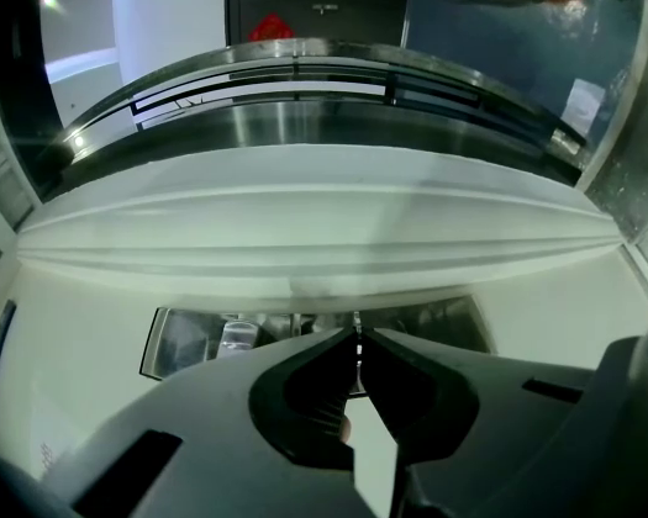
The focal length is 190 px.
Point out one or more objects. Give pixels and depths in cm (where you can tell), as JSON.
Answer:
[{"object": "thin key", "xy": [357, 324]}, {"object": "lock plate", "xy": [194, 339], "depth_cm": 14.8}]

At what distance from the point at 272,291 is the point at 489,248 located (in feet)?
0.790

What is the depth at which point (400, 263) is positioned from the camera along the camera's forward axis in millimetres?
160

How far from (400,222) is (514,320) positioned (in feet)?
0.558

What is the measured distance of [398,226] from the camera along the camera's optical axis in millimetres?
177

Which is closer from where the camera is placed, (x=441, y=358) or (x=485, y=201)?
(x=441, y=358)

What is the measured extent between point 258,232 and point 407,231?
0.147 metres

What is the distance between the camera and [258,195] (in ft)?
0.627

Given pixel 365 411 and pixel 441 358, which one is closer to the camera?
pixel 441 358

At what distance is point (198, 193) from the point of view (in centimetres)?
19.0

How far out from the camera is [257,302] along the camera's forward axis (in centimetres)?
16.9

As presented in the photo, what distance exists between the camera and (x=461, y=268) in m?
0.159

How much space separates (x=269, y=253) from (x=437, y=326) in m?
0.164

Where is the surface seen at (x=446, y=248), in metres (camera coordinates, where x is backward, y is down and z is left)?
(-0.166, -0.009, -0.125)

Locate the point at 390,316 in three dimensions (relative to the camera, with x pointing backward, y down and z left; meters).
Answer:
(-0.153, 0.051, -0.057)

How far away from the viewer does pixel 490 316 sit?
0.144m

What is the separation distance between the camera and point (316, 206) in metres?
0.186
